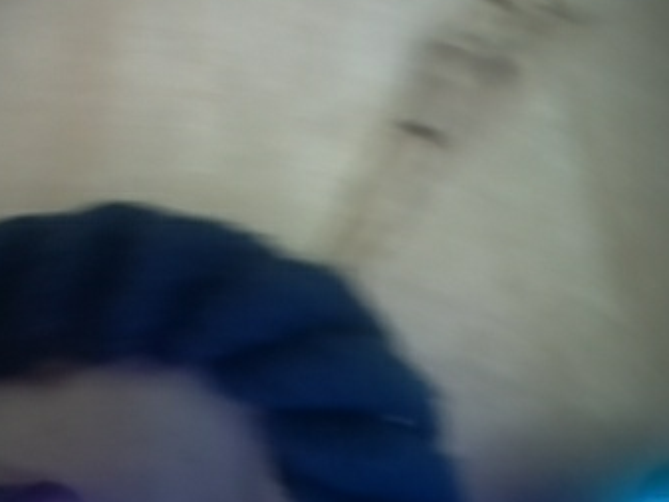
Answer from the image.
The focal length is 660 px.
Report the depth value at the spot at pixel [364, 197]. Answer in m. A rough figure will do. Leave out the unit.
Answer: 0.10
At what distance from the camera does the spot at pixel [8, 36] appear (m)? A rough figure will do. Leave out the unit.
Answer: 0.10
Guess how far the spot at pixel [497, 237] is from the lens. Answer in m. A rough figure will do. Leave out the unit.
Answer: 0.10
